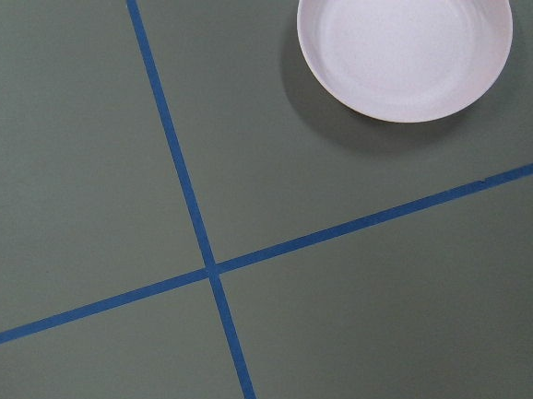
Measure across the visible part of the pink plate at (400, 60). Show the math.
True size: about 18.2 cm
Opposite edges: (307, 61), (505, 61)
Size in the image = 505 - 307 = 198 px
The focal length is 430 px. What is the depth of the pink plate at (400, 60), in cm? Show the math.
Depth = focal length * true size / size in the image = 430 * 18.2 / 198 = 39.5 cm
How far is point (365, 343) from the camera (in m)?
0.395
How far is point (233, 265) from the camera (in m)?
0.409
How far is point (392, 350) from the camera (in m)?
0.394
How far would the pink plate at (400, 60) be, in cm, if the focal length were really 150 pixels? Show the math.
Depth = focal length * true size / size in the image = 150 * 18.2 / 198 = 13.8 cm
